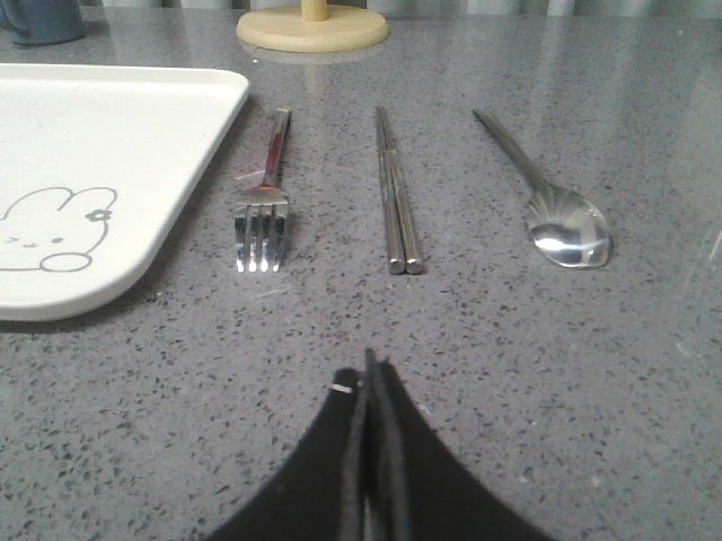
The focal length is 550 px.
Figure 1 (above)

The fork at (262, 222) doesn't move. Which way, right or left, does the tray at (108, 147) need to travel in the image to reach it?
right

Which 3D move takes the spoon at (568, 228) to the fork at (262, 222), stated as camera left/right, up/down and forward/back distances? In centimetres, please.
left by 14.1; up by 0.2; back by 1.3

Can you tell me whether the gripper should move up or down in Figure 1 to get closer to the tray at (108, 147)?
up

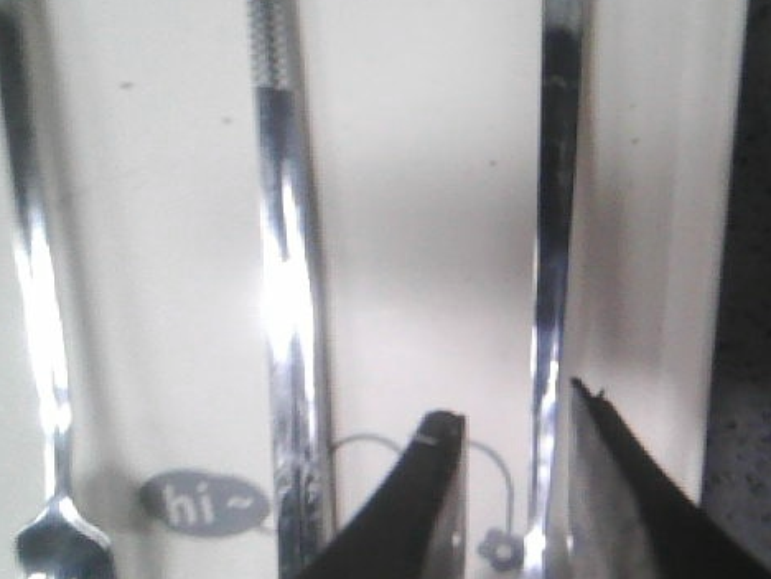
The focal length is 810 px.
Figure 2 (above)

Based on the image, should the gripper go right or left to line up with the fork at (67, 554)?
left

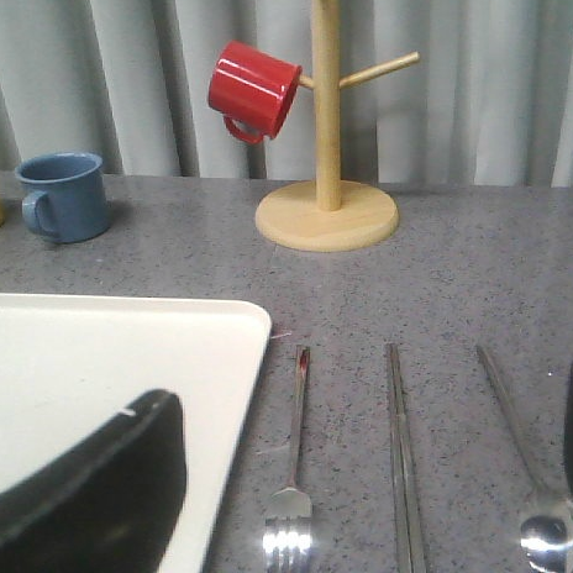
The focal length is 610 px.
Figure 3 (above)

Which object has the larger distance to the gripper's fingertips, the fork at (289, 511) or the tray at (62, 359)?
tray

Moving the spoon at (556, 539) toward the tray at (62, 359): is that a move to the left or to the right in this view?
left

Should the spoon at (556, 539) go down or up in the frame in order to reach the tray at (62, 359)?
up

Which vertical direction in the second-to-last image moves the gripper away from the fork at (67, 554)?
up

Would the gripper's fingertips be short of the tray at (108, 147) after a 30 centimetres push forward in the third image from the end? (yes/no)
No.

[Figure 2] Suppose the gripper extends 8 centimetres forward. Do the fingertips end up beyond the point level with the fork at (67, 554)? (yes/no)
Yes.

